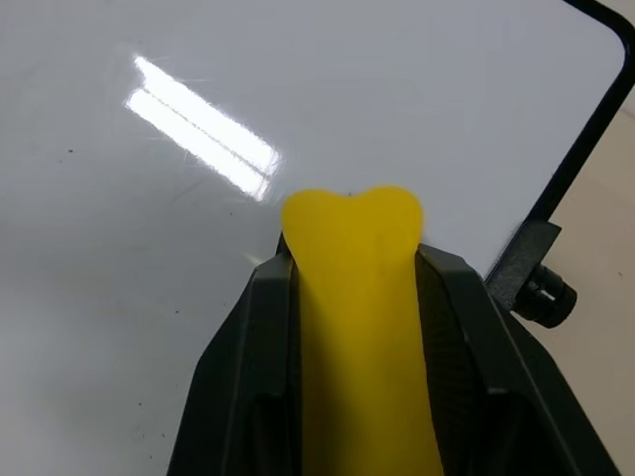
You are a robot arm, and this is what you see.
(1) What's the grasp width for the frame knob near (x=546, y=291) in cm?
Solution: 1.3 centimeters.
